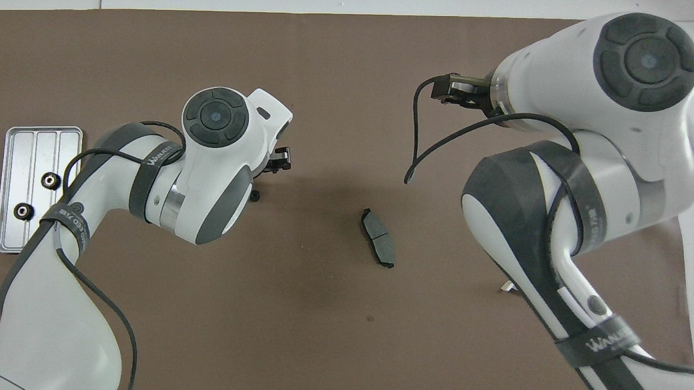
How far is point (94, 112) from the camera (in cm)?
89.6
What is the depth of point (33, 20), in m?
0.928
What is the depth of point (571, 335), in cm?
34.6
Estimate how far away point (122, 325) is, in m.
0.846
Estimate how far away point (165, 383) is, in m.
0.825
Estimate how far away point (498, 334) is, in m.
0.850
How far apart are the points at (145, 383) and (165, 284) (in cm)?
17.7
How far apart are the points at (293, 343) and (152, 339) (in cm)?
26.0
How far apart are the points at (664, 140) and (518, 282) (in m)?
0.150
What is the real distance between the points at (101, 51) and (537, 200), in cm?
84.9
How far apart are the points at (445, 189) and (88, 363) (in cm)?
70.5
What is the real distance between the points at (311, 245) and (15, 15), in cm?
75.9
